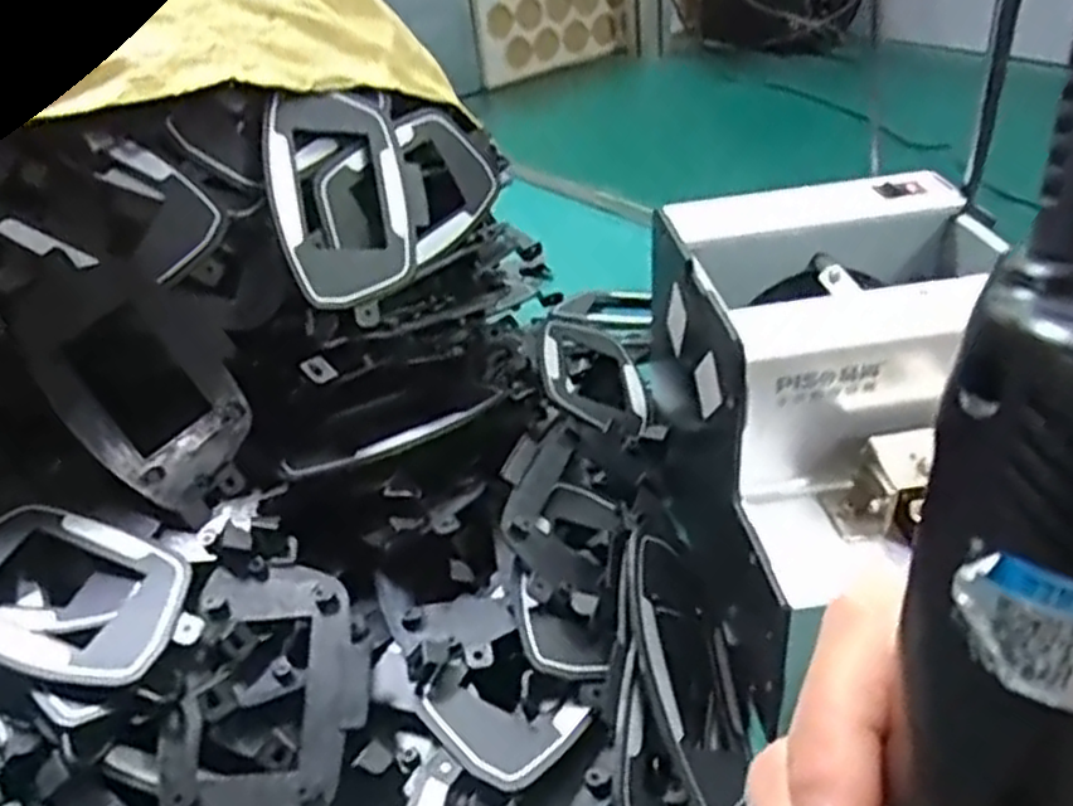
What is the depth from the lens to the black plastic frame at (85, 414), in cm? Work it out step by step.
Opposite edges: (30, 289), (233, 459)
Real size across the view ~ 10.6 cm
Size in the image = sqrt((233 - 30)**2 + (459 - 289)**2) = 265 px
Focal length ~ 890 px
Depth = focal length * real size / size in the image = 890 * 10.6 / 265 = 35.6 cm
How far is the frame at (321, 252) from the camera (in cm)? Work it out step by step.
Opposite edges: (314, 95), (355, 306)
Real size across the view ~ 9.2 cm
Size in the image = sqrt((355 - 314)**2 + (306 - 95)**2) = 215 px
Depth = focal length * real size / size in the image = 890 * 9.2 / 215 = 38.1 cm
